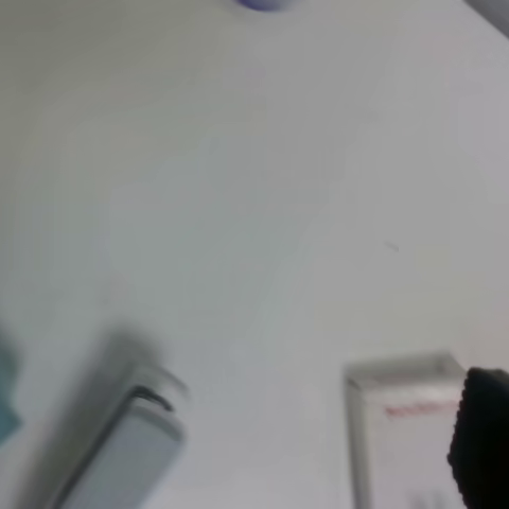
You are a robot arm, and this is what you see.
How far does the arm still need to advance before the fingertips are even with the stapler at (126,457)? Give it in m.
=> 0.176 m
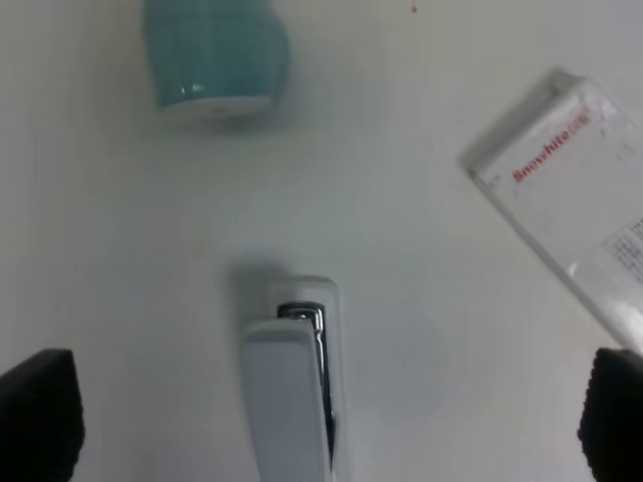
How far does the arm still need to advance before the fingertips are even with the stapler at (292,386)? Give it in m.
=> 0.163 m
